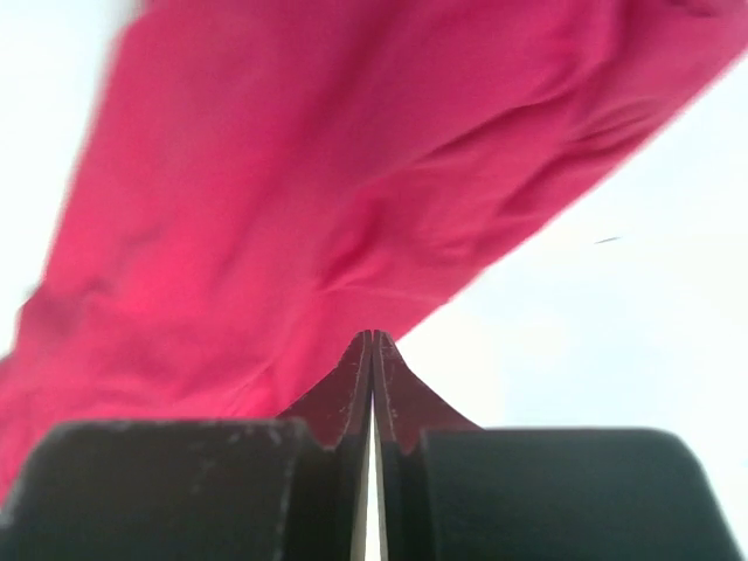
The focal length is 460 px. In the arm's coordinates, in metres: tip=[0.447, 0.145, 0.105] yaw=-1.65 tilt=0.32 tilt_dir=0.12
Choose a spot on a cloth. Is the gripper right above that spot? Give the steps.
Cloth: at (305, 170)
Where the gripper would land: (383, 235)
Offset right in the image: about -0.035 m
Offset up in the image: about 0.031 m
Image right, in the arm's axes = (cos(yaw), sin(yaw)) = (cos(-1.65), sin(-1.65)) = (-0.079, -0.997)
Image up, in the arm's axes = (-sin(yaw), cos(yaw)) = (0.997, -0.079)
Move = offset right * image right + offset up * image up = -0.035 * (-0.079, -0.997) + 0.031 * (0.997, -0.079) = (0.034, 0.032) m
New position = tip + move = (0.447, 0.145) + (0.034, 0.032) = (0.481, 0.177) m
Length of the move = sqrt(0.034^2 + 0.032^2) = 0.047 m
Lined up (within 0.02 m)? 0.047 >= 0.02, so no
